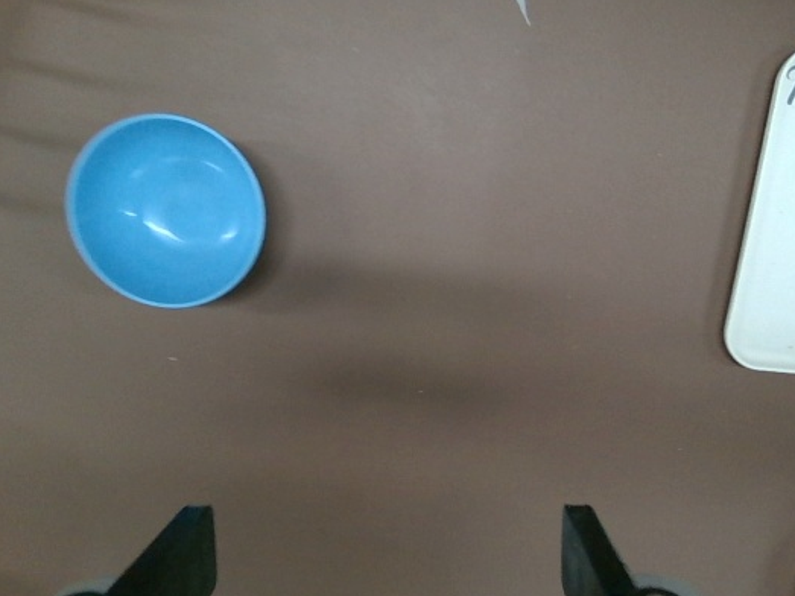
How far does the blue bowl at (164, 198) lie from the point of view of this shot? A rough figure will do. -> Close to 44 cm.
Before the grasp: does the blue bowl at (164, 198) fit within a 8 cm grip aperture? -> No
